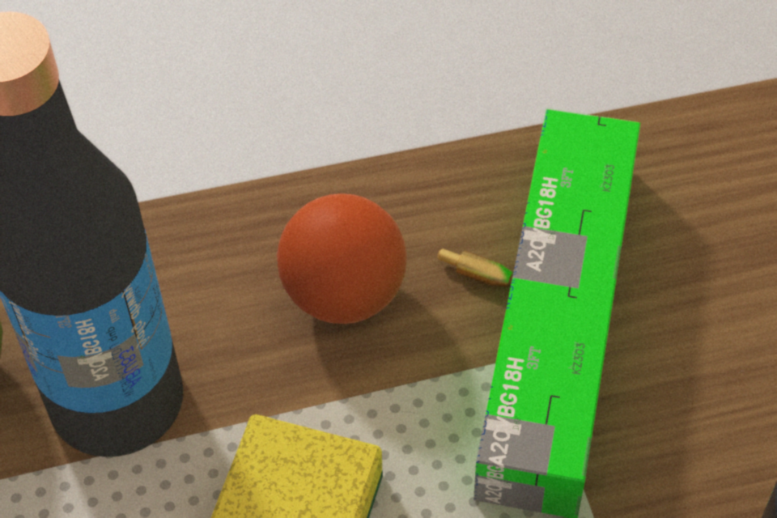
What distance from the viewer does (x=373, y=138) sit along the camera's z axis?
5.984 feet

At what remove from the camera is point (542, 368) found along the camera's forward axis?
26.44 inches

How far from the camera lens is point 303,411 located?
704 mm

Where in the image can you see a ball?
[341, 258]

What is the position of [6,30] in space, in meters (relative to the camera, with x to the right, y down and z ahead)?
(-0.124, -0.074, 0.522)

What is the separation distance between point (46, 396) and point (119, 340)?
0.060m

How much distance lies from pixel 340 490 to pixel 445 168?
0.192 metres

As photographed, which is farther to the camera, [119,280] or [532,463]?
[532,463]

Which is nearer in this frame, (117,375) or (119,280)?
(119,280)

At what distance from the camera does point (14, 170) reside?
0.548m

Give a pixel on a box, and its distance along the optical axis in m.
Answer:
[558, 317], 0.685 m

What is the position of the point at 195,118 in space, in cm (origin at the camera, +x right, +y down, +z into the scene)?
(-22.2, -16.1, 184.5)

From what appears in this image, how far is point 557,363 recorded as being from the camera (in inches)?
26.49

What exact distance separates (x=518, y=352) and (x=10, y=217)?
22.5 centimetres

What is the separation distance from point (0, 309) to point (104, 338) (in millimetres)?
139

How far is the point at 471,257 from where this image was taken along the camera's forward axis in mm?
735

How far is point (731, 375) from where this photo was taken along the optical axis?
71.1 centimetres

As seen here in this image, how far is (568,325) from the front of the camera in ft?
2.241

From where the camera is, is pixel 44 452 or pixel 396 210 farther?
pixel 396 210
